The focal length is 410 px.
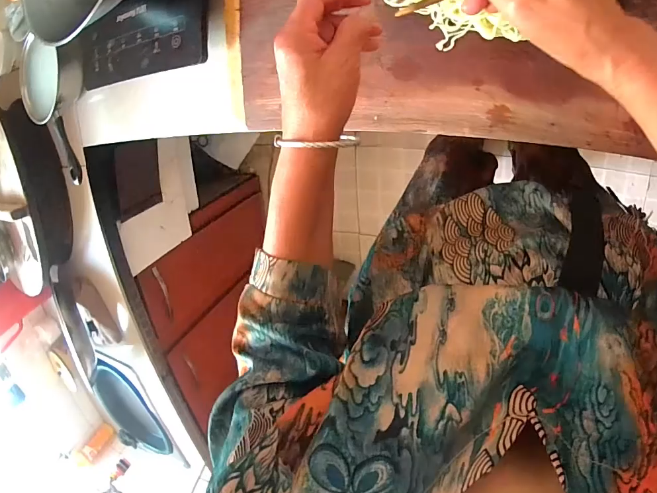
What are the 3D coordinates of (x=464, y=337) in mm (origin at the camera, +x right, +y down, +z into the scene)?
(76, 52, 217)

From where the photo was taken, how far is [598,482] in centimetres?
12.1

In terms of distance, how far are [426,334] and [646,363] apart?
0.131m

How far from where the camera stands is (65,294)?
886mm

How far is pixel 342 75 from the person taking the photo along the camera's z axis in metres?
0.257

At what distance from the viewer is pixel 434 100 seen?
0.387m

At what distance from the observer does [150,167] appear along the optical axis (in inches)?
36.52

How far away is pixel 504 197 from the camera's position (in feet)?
1.102

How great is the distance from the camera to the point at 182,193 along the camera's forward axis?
3.505ft

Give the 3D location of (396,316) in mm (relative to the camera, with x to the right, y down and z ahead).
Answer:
(42, 44, 249)

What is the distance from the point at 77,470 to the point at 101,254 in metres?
0.908

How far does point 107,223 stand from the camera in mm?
821

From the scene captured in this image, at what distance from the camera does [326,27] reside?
28.4 centimetres

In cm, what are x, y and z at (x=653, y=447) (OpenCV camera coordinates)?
(14.0, 9.3, 12.1)

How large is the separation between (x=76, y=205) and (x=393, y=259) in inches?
29.70
